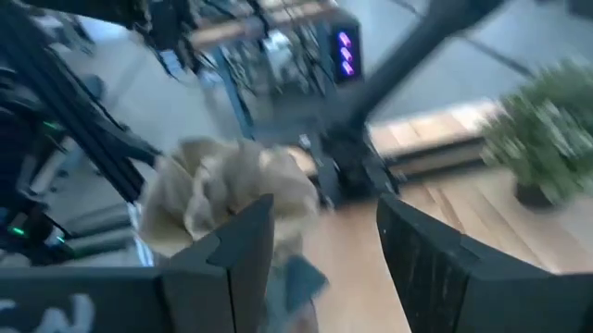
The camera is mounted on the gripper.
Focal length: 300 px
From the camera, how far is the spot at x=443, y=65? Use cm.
Approx. 260.5cm

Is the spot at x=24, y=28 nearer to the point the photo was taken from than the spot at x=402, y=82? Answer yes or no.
Yes

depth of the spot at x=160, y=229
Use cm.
Approx. 33.9cm

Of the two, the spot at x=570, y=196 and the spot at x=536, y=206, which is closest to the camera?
The spot at x=570, y=196

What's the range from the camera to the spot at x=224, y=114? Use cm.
Approx. 249.9cm

